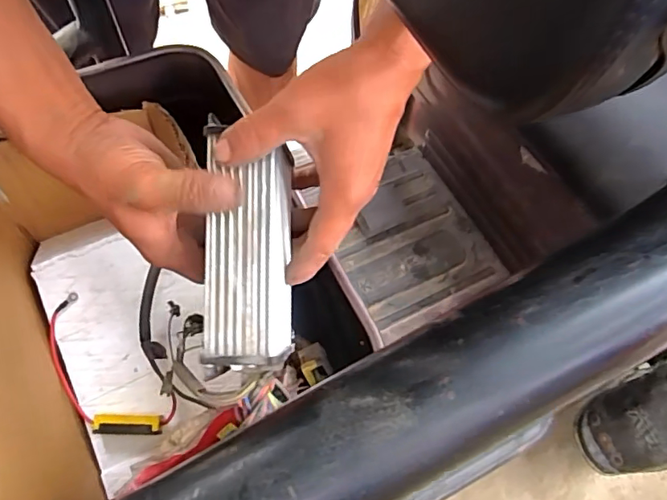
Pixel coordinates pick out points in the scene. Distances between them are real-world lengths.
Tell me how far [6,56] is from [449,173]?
0.57m

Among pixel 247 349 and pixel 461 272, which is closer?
pixel 247 349

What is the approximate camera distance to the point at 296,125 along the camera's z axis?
28.3 centimetres

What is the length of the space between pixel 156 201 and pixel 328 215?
10.3 cm

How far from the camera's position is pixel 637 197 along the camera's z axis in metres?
0.38

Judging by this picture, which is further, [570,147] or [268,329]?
[570,147]

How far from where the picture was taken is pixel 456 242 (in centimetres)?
75.3

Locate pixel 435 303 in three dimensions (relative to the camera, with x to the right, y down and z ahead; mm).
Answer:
(142, 75, 708)

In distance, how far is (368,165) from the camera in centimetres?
29.9

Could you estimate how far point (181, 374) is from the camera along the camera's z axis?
35.4 centimetres

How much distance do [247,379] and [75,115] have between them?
0.20 m

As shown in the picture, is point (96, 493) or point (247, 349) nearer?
point (247, 349)

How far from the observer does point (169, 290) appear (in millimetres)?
563

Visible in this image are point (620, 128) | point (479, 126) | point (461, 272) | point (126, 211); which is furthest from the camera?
point (461, 272)

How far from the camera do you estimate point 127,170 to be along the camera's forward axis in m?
0.30

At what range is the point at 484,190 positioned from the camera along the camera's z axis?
0.67 meters

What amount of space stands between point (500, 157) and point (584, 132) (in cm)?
16.8

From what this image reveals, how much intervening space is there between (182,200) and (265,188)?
5.0 centimetres

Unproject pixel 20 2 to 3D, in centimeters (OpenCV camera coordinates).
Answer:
(-19.2, -15.2, 31.1)

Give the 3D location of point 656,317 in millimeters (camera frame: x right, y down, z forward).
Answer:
(66, 14, 103)

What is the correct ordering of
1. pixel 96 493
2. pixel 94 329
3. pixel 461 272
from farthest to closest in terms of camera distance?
pixel 461 272, pixel 94 329, pixel 96 493

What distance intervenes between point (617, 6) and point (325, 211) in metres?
0.20

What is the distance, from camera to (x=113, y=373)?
539 mm
